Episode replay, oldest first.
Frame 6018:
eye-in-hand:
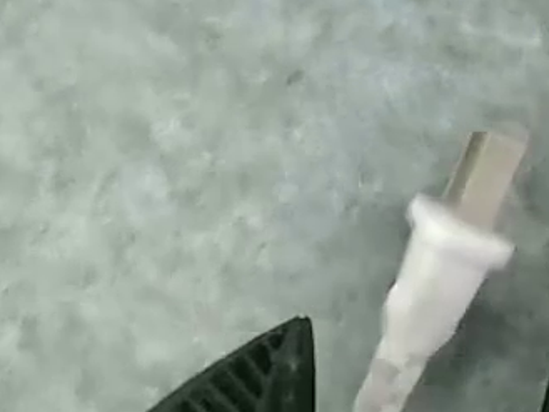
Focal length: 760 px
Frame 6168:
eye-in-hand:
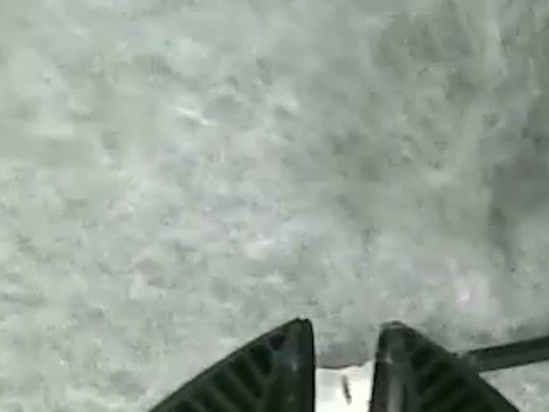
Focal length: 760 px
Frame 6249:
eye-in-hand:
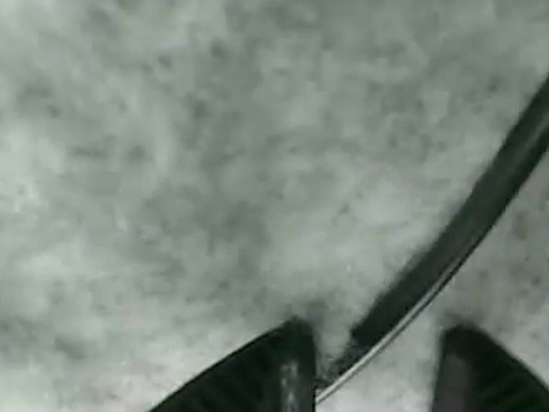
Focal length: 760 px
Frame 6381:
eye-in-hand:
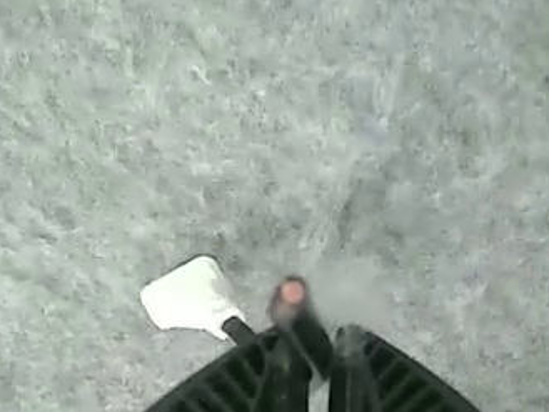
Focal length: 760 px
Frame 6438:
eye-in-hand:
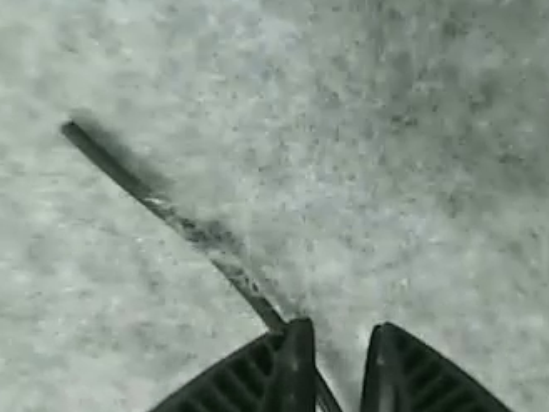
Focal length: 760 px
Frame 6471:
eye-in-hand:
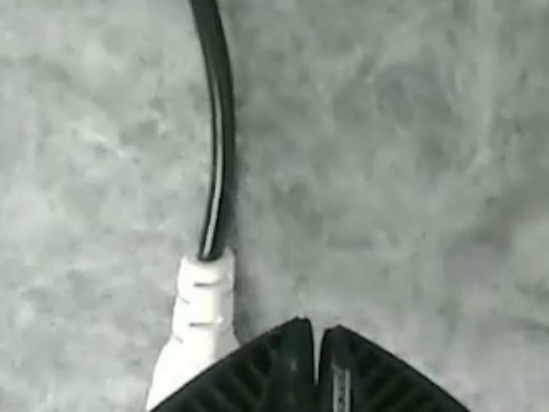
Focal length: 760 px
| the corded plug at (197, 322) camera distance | 0.138 m |
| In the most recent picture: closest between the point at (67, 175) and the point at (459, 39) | the point at (459, 39) |
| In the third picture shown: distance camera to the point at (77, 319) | 0.121 m |
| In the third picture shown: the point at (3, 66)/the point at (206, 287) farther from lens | the point at (206, 287) |
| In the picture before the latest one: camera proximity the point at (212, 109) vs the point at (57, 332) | the point at (212, 109) |
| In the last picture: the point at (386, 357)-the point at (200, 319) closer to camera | the point at (386, 357) |
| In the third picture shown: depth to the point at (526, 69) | 0.090 m |
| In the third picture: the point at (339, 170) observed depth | 0.101 m |
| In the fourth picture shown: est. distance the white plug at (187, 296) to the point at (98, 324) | 0.034 m |
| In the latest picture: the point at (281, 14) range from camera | 0.115 m |
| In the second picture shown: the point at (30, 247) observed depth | 0.172 m |
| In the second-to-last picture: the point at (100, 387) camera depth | 0.184 m |
